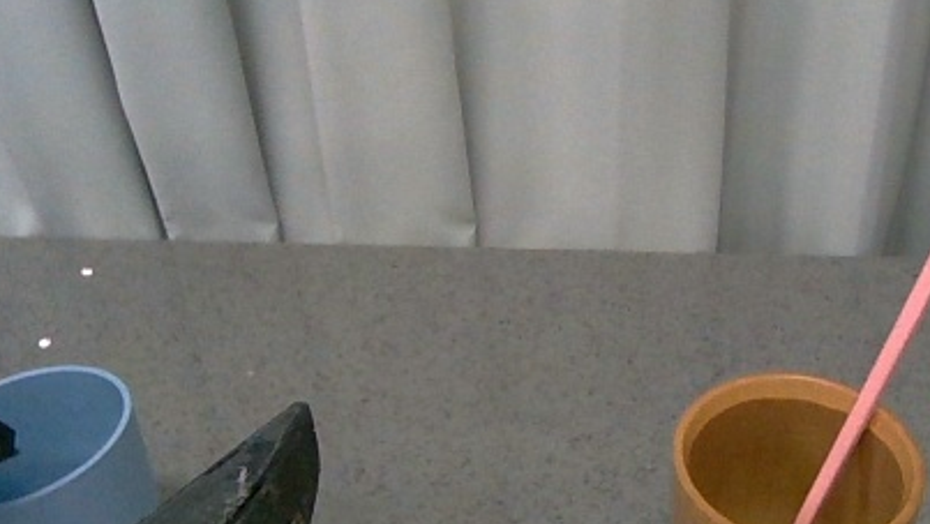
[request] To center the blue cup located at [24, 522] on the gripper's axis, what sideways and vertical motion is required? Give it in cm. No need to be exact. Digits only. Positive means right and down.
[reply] [-21, 19]
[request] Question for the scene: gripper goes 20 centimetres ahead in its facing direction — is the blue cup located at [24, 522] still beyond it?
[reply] no
